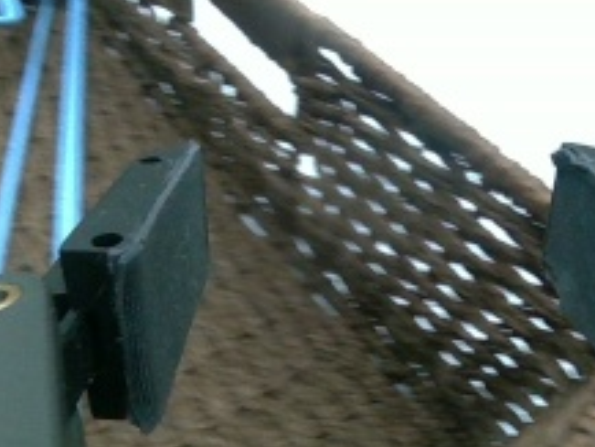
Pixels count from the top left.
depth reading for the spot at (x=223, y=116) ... 11 inches.
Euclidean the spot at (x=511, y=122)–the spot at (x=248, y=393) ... 9 inches.
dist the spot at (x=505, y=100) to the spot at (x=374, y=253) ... 8 inches.
